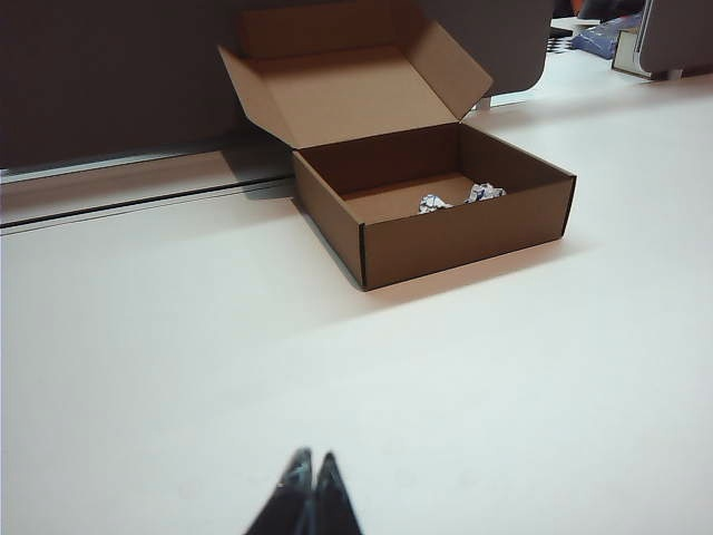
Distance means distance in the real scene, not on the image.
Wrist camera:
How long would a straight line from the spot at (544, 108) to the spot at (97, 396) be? About 29.3 in
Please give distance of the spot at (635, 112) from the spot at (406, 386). About 26.4 in
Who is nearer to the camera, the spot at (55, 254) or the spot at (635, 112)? The spot at (55, 254)
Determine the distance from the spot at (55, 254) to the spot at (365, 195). About 12.4 in
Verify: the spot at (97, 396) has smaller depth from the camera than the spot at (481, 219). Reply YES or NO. YES
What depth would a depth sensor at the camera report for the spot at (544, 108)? About 31.9 in
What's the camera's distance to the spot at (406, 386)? About 12.8 in
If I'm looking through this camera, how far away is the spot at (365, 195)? About 22.3 in
